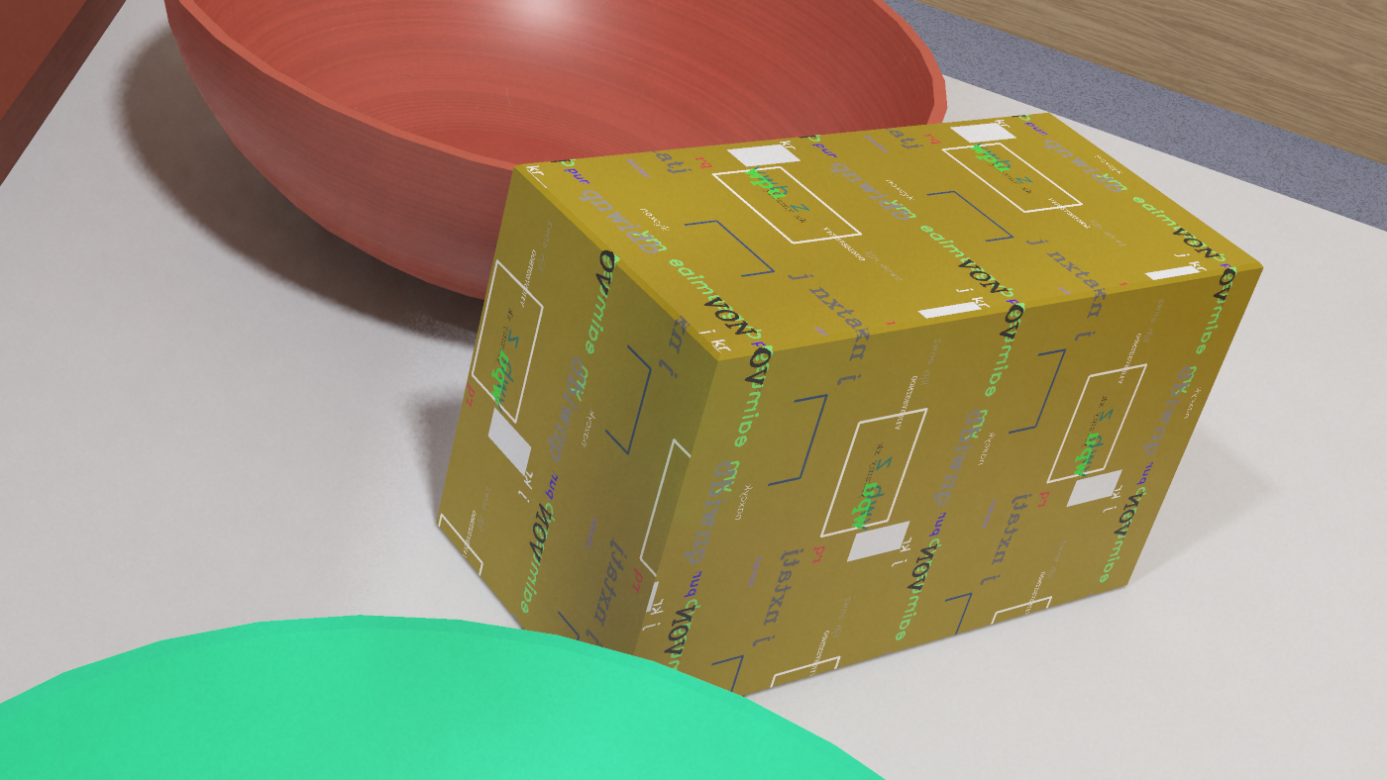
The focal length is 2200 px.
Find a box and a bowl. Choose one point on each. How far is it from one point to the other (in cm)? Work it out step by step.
Box: at (830, 391), depth ≈ 35.1 cm
Bowl: at (524, 98), depth ≈ 55.3 cm
Difference in the image plane ≈ 9.8 cm
Depth difference = 55.3 - 35.1 = 20.2 cm
Straight-line distance = sqrt(difference in the image plane^2 + depth difference^2) = sqrt(9.8^2 + 20.2^2) = 22.5 cm
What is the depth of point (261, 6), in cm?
51.5
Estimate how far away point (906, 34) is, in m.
0.517
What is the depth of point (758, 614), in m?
0.375
